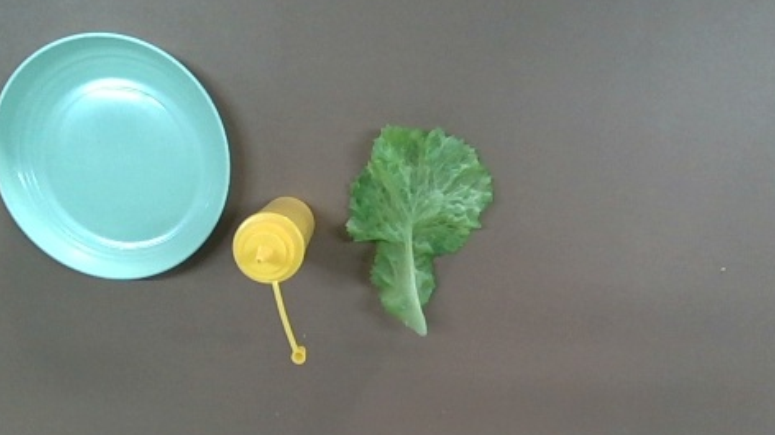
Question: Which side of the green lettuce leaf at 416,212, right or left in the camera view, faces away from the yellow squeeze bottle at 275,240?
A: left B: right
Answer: B

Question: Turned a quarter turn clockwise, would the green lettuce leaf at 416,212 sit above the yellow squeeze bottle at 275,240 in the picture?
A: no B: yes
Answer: A

